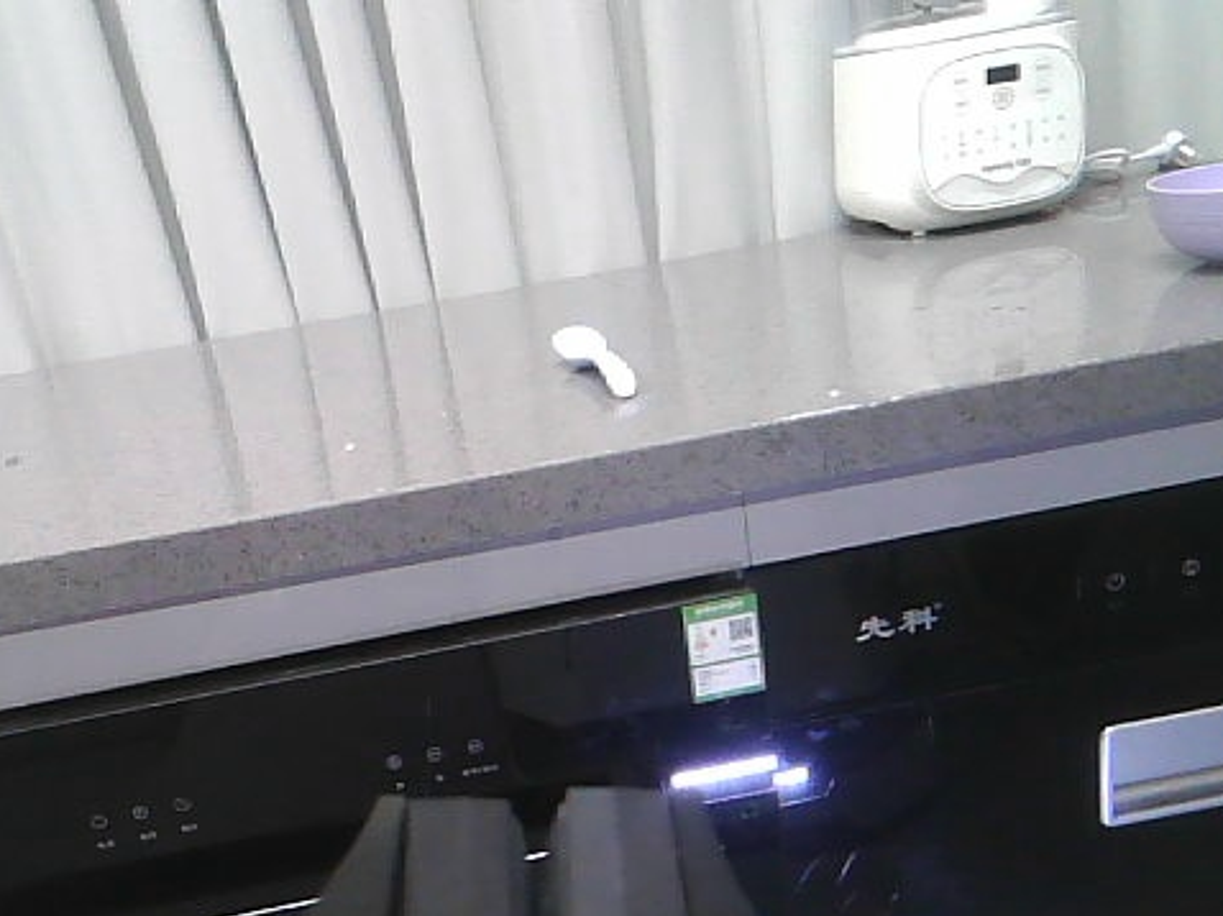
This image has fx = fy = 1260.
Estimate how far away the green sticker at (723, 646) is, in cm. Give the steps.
True size ≈ 4.5 cm
Endpoints: (686, 651), (759, 643)
Size in pixels = √((759 - 686)² + (651 - 643)²) = 73 px
Distance from the camera = focal length × true size / size in pixels = 1260 × 4.5 / 73 = 77.7 cm
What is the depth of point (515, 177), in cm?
128.8
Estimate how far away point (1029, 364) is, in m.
0.732
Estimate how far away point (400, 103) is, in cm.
124.2
